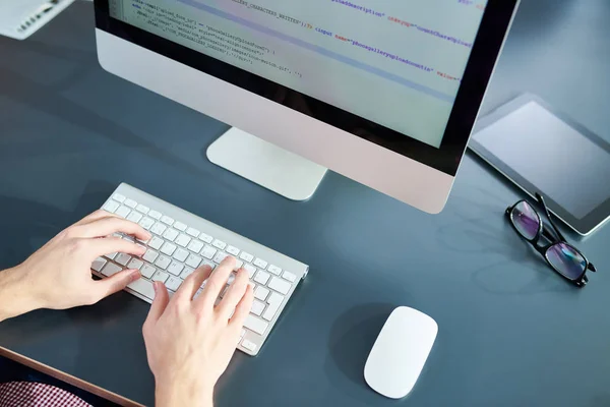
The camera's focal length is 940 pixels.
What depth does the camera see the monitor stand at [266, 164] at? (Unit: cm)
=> ~132.1 cm.
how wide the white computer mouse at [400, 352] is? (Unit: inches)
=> ~2.6 in.
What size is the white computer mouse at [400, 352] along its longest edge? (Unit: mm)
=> ~109 mm.
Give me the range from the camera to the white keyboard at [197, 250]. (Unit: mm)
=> ~1194 mm.
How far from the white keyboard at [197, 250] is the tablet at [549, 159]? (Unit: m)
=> ~0.521 m.
